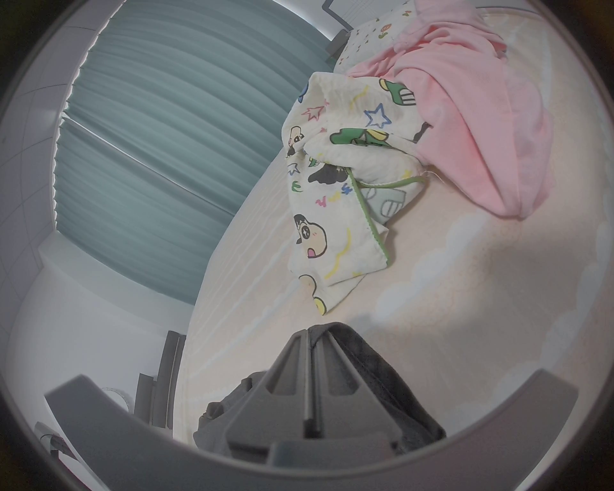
| spatial distance the surface at (444, 141) to the surface at (405, 120) (centimeters) | 4.1 |
| the surface at (273, 232) camera distance (centimeters) | 30.6 |
| the surface at (192, 329) camera depth (centimeters) | 62.5 |
